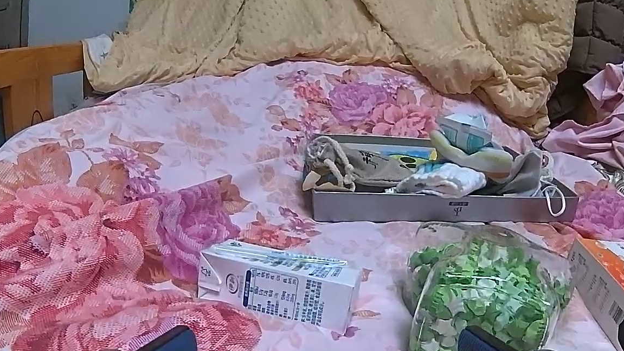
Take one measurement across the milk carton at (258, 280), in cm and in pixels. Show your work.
Real size ~ 11.1 cm
Edge pixels: (199, 269), (356, 300)
Size in pixels = sqrt((356 - 199)**2 + (300 - 269)**2) = 160 px
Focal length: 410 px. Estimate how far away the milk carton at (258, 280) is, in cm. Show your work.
Depth = focal length * real size / size in pixels = 410 * 11.1 / 160 = 28.4 cm
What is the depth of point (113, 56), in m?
0.66
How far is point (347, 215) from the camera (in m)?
0.45
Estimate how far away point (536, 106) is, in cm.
75.0
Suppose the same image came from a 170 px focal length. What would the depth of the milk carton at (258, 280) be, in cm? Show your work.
Depth = focal length * real size / size in pixels = 170 * 11.1 / 160 = 11.8 cm
